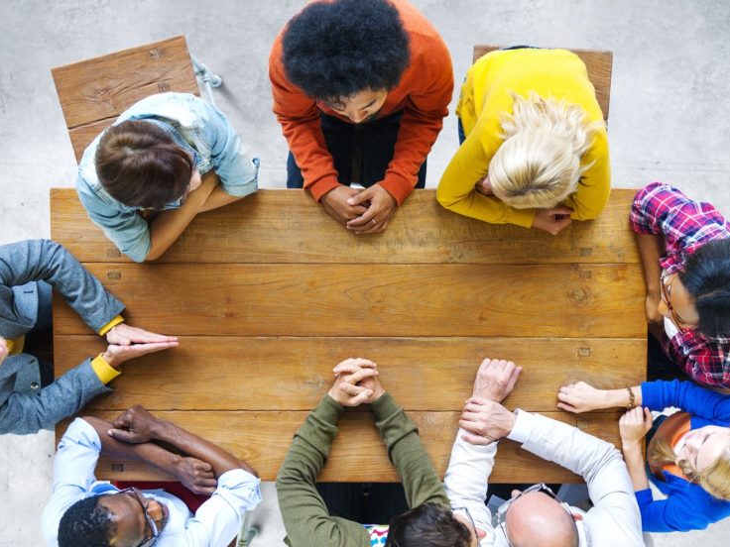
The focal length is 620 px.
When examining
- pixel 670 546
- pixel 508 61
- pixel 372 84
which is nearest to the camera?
pixel 372 84

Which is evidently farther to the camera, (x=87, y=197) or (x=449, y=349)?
(x=449, y=349)

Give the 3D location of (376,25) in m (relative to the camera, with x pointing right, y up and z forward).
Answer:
(0.03, 0.58, 1.46)

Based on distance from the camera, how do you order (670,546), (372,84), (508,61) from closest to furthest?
(372,84)
(508,61)
(670,546)

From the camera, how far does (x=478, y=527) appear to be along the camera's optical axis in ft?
5.95

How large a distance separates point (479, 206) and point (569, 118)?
375 millimetres

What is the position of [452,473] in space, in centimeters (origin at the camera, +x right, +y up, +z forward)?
(26, -59, 185)

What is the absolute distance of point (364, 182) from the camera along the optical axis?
7.52 ft

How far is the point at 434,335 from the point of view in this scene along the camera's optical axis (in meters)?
1.91

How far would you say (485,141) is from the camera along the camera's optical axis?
165cm

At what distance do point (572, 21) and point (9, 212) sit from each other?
2.67 metres

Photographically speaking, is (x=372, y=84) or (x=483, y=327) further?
(x=483, y=327)

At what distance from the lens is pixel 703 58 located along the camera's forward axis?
2.83 meters

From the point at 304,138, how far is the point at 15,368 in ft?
3.56

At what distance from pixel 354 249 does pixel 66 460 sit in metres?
1.02

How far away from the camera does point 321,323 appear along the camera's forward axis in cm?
189

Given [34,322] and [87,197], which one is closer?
[87,197]

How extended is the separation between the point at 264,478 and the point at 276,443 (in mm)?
110

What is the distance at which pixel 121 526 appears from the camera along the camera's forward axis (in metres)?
1.61

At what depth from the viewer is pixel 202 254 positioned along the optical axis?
1895mm

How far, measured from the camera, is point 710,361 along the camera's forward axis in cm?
179

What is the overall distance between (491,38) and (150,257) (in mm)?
1853

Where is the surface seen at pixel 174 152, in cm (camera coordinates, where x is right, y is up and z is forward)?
(-46, 29, 150)
